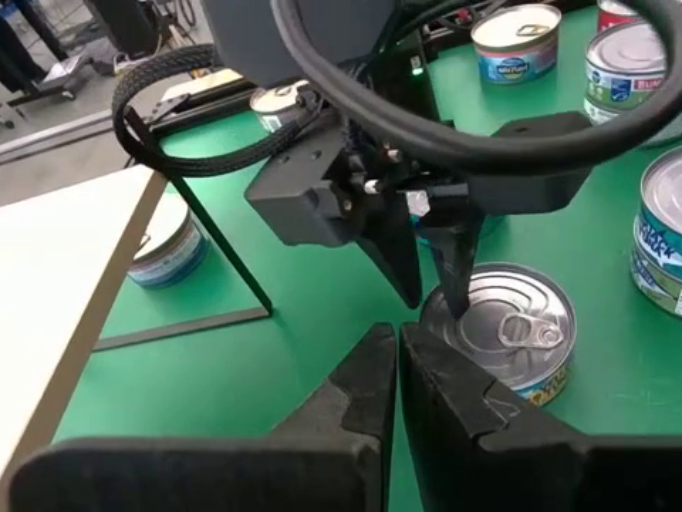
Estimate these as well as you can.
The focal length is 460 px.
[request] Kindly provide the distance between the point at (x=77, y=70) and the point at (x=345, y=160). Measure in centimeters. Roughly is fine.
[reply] 474
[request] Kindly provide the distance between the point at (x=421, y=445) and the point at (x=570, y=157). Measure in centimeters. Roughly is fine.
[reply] 6
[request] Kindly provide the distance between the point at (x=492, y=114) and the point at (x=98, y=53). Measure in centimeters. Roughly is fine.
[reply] 475
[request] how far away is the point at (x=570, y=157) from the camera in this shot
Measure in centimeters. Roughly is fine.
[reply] 9
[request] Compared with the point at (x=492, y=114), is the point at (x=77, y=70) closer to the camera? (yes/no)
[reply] no
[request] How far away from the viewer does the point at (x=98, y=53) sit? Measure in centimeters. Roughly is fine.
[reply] 421
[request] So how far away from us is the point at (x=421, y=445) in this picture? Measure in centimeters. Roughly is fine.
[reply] 8
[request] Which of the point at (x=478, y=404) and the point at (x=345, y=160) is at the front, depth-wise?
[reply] point at (x=478, y=404)
